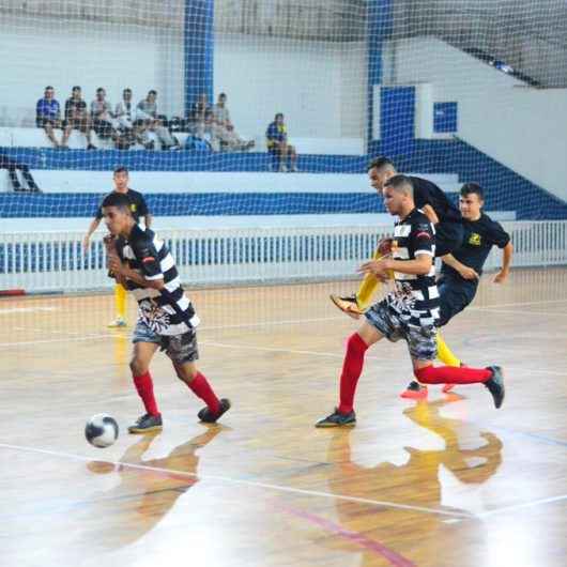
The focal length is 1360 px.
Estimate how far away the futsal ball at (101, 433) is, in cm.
793.8
